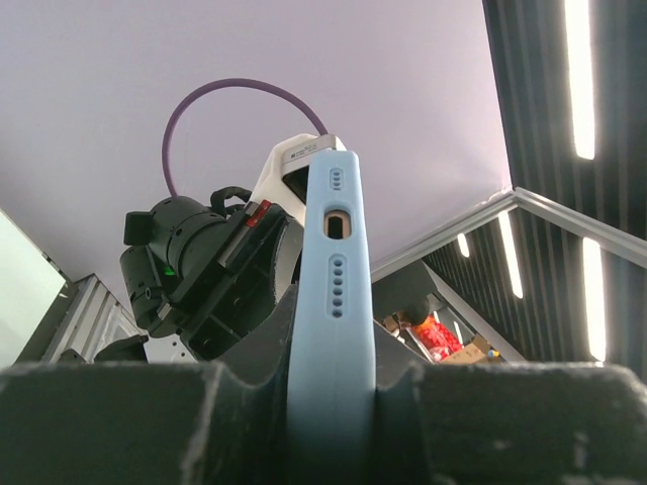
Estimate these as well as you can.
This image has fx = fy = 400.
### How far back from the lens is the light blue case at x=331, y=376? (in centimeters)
6.3 cm

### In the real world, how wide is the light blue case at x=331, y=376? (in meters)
0.014 m

